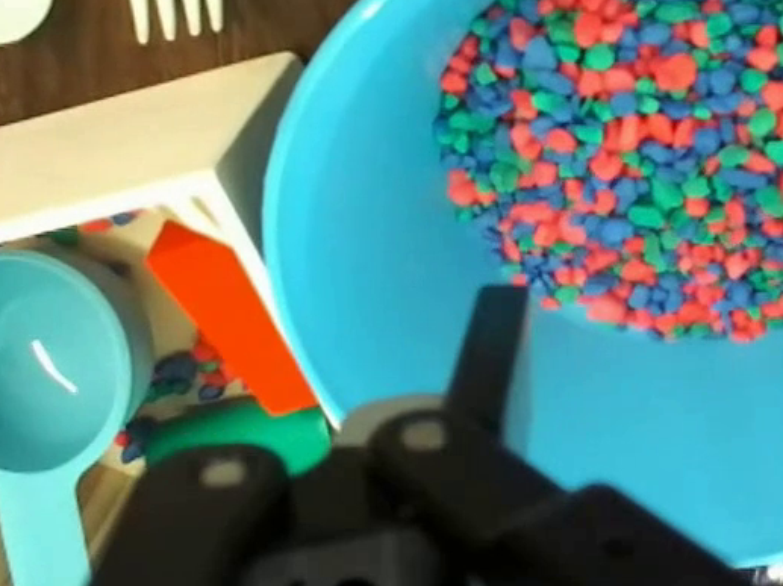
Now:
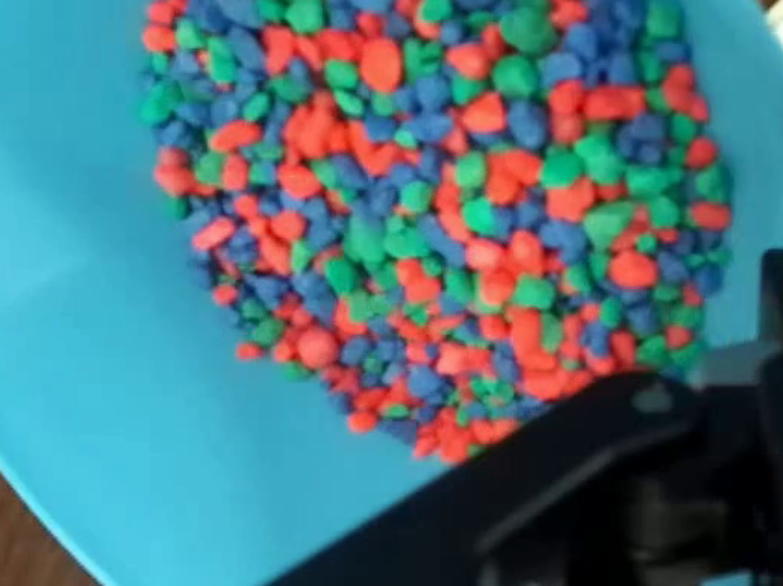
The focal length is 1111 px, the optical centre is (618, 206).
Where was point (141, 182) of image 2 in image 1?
out of view
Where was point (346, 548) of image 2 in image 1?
on the gripper
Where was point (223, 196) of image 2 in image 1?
out of view
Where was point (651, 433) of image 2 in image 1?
on the gripper
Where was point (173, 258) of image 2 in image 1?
out of view
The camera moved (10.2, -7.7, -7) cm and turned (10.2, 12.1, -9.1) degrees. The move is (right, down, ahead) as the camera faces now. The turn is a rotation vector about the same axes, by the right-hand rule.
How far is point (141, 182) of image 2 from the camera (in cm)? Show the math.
Same point in image 1: out of view, so can't triangulate
Depth by eye: about 22.1 cm
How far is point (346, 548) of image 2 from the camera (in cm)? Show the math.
Same point in image 1: it moves with the camera, so can't triangulate
Depth by eye: about 9.6 cm
